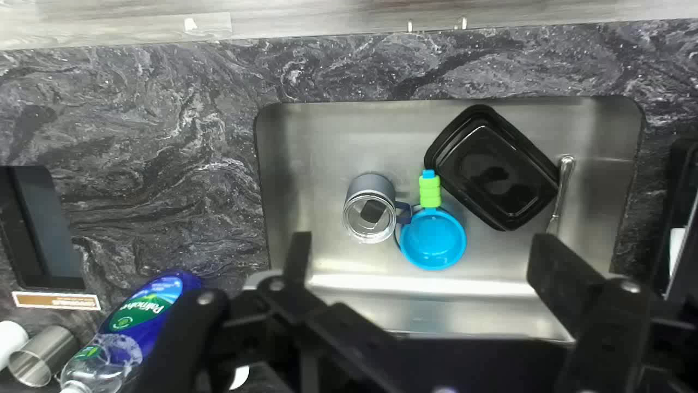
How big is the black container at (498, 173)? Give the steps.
Physical size ~ 21.2 cm
Edges: (446, 127), (539, 211)
Size in the image = sqrt((539 - 446)**2 + (211 - 127)**2) = 125 px
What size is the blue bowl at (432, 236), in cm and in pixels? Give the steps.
Physical size ~ 11.6 cm
Edges: (411, 218), (455, 262)
Size in the image = sqrt((455 - 411)**2 + (262 - 218)**2) = 62 px
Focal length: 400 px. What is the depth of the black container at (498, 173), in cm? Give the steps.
Distance = focal length * physical size / size in the image = 400 * 21.2 / 125 = 67.8 cm
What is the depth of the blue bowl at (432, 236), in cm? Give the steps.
Distance = focal length * physical size / size in the image = 400 * 11.6 / 62 = 74.8 cm
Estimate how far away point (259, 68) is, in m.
0.57
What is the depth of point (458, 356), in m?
0.09
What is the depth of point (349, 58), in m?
0.54
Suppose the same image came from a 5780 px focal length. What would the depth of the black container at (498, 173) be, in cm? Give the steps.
Distance = focal length * physical size / size in the image = 5780 * 21.2 / 125 = 980.3 cm
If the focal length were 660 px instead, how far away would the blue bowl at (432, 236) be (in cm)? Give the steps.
Distance = focal length * physical size / size in the image = 660 * 11.6 / 62 = 123.5 cm
